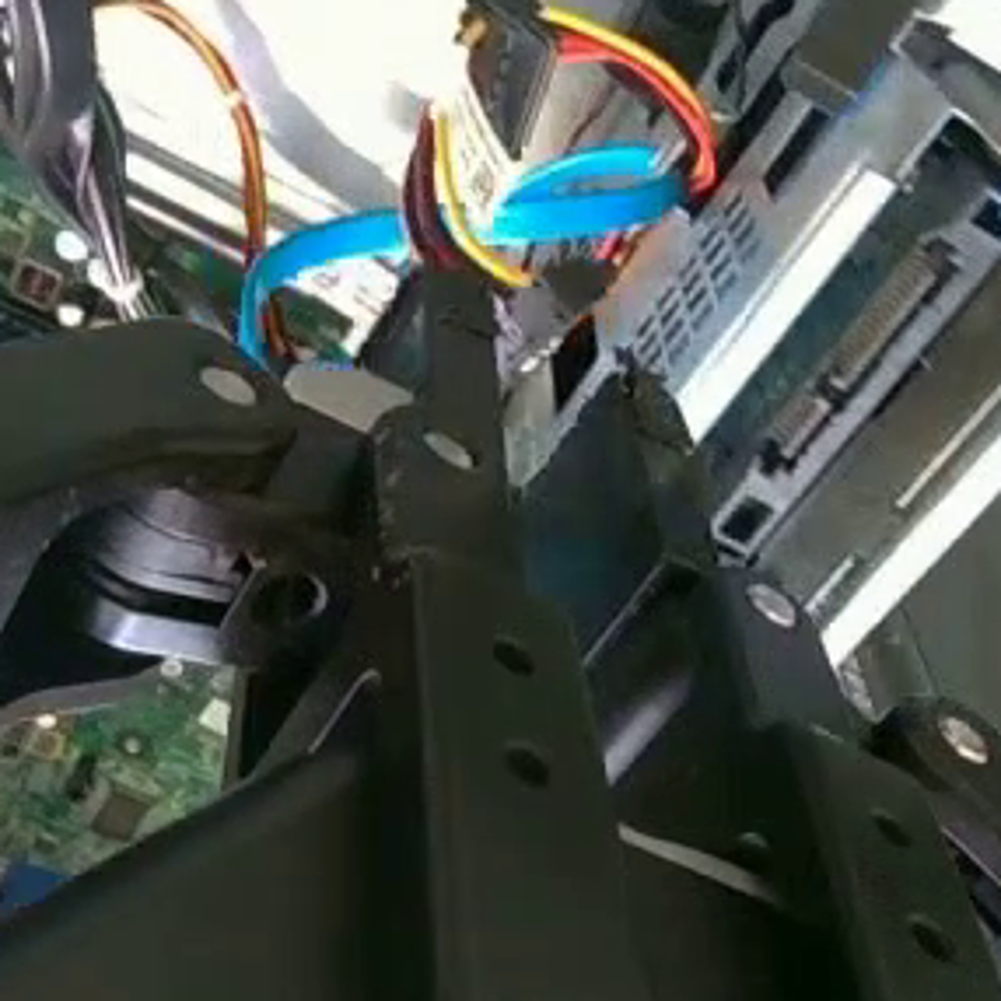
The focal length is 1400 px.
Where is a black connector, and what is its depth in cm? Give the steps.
Pixel: (512, 43)
Edge pixels: (472, 73), (557, 54)
Span in the image = √((557 − 472)² + (73 − 54)²) = 87 px
Real span ≈ 1.3 cm
Depth = focal length × real span / span in the image = 1400 × 1.3 / 87 = 20.9 cm
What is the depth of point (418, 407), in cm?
12.6
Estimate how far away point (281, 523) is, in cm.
11.3
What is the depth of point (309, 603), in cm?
11.2
